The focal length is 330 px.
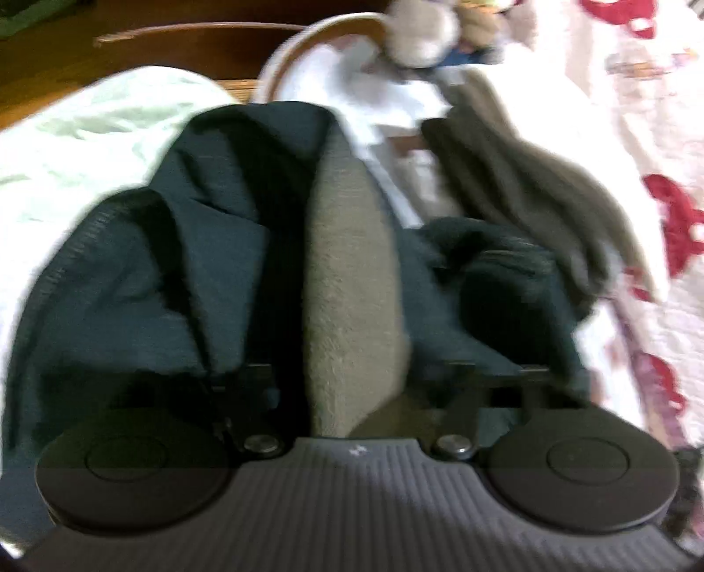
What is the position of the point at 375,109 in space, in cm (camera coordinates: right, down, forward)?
(2.6, -21.4, 39.6)

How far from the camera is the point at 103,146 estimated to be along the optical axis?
197mm

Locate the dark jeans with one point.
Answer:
(352, 282)

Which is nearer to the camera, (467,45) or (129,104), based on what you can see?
(129,104)

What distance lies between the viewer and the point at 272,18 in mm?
271

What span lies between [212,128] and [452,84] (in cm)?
22.8

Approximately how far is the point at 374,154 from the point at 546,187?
18.2cm

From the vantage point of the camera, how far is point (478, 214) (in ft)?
0.974

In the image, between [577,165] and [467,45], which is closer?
[577,165]

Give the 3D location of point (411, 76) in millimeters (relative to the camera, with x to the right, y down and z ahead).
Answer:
(89, -312, 456)

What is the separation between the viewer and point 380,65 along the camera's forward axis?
42.3cm

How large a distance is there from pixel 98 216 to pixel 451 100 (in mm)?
318

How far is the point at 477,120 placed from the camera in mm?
276

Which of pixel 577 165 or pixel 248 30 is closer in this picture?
pixel 577 165

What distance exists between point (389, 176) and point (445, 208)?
0.227 ft

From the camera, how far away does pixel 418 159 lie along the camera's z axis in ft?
1.061

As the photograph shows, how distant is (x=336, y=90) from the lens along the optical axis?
366mm

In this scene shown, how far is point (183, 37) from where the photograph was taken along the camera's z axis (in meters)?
0.236
